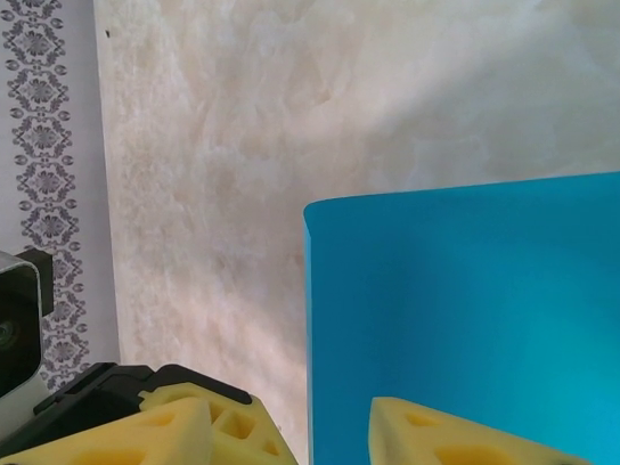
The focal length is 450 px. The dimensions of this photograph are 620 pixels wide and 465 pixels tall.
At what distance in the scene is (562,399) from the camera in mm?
116

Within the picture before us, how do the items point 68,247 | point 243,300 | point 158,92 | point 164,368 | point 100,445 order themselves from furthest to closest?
1. point 68,247
2. point 158,92
3. point 243,300
4. point 164,368
5. point 100,445

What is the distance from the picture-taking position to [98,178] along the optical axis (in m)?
0.598

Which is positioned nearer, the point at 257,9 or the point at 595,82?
the point at 595,82

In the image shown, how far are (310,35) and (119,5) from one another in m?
0.357

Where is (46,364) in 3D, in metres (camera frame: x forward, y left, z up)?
(0.584, 0.360, -0.179)

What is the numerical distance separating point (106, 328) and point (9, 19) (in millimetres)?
413

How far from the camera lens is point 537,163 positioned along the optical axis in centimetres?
12.1

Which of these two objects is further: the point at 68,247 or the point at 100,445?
the point at 68,247

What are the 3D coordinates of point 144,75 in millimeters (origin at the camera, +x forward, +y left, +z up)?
(402, 150, 142)

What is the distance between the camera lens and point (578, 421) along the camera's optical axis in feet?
0.375

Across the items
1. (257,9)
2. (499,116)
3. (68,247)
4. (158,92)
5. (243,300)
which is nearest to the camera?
(499,116)

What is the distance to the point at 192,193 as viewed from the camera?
0.327 metres

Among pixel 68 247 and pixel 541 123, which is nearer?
pixel 541 123

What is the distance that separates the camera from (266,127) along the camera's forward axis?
23.4cm

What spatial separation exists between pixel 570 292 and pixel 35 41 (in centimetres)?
65.2

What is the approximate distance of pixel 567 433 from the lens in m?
0.116

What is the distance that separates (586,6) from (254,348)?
218mm

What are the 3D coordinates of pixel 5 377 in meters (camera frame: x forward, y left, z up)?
(0.118, 0.085, -0.040)

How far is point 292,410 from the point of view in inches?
9.14

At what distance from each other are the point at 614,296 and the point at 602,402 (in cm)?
2.7

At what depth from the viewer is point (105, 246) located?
610mm

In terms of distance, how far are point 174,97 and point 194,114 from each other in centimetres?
4.3
